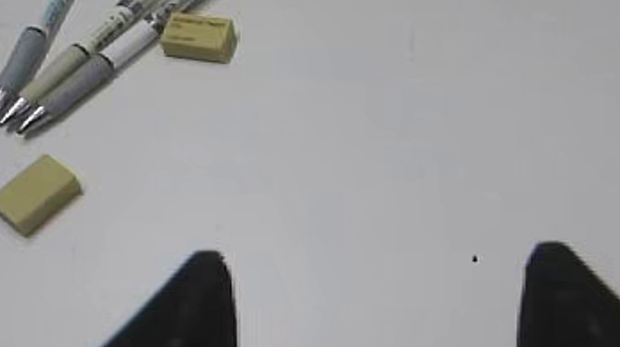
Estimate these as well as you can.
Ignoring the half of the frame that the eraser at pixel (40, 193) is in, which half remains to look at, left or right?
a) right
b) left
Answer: a
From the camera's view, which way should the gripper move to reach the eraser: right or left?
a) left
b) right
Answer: a
